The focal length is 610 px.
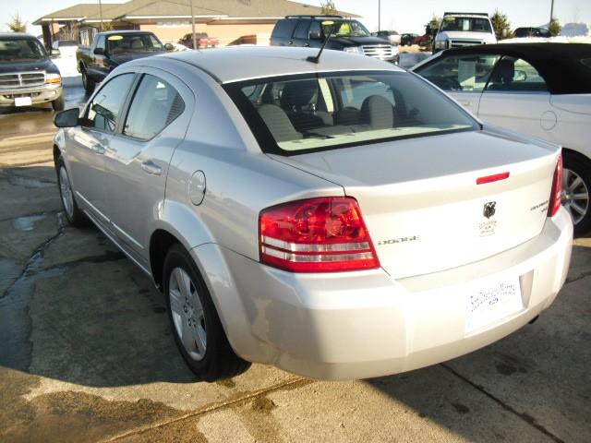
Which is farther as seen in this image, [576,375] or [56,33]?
[56,33]

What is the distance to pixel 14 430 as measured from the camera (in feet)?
9.12

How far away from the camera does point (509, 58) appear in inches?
219

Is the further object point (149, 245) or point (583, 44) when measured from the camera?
point (583, 44)

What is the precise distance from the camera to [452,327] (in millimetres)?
2406

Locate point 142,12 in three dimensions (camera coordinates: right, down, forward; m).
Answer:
(-11.32, -15.49, 45.41)

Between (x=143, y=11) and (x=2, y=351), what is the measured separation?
4619 cm

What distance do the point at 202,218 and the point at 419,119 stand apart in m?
1.29

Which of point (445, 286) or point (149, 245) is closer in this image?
point (445, 286)

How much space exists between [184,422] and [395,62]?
17.9 metres

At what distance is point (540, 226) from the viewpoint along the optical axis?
9.41 ft

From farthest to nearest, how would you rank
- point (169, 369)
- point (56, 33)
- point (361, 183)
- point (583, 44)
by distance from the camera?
1. point (56, 33)
2. point (583, 44)
3. point (169, 369)
4. point (361, 183)

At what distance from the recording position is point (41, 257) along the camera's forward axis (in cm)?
504

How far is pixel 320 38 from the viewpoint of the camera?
1631 cm

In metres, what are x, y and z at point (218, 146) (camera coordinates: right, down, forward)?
(-0.36, -0.35, 2.89)

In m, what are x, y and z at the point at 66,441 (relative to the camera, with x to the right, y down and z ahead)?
(-1.01, 0.97, 2.69)

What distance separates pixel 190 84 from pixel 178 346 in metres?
1.40

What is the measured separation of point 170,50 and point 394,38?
717 centimetres

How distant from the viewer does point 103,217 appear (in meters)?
4.37

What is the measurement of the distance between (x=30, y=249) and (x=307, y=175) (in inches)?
144

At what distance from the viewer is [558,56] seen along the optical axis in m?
5.23

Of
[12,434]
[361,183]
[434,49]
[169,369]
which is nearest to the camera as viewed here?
[361,183]

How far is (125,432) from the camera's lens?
2.74m
